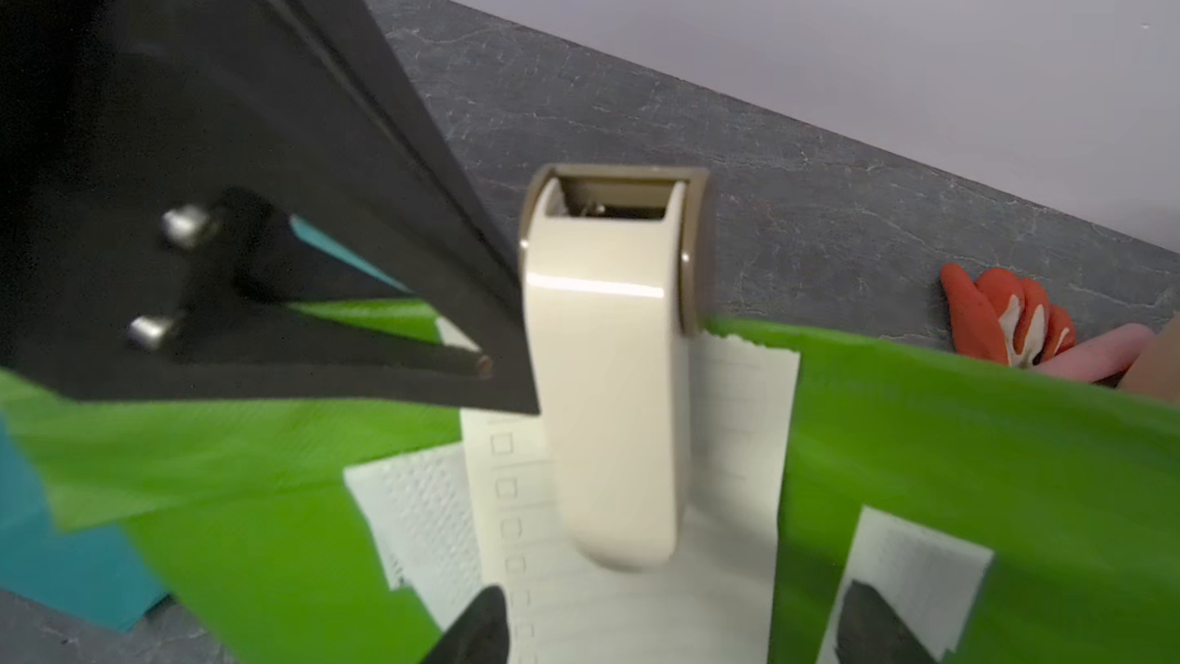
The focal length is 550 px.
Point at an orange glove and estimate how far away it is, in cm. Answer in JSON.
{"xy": [1009, 327], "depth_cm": 36.8}
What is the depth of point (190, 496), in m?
0.115
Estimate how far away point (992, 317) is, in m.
0.370
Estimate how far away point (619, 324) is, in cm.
8.3
